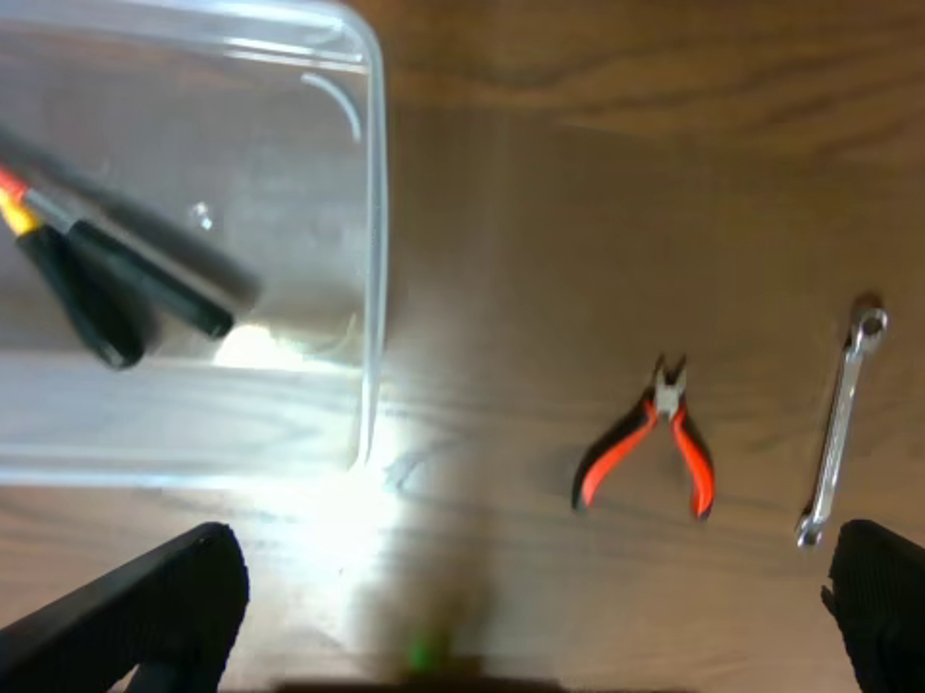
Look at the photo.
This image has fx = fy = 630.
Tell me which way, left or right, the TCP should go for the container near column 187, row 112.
left

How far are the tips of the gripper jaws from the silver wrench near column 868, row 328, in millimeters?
approximately 341 mm

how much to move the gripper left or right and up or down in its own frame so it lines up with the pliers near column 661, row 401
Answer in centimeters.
right: 7.7 cm, then down: 10.9 cm

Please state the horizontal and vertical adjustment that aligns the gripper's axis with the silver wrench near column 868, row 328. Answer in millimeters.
right: 200 mm, then down: 73 mm

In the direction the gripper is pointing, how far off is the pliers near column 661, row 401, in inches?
approximately 9.6 in

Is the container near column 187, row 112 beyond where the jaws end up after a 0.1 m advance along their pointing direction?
yep

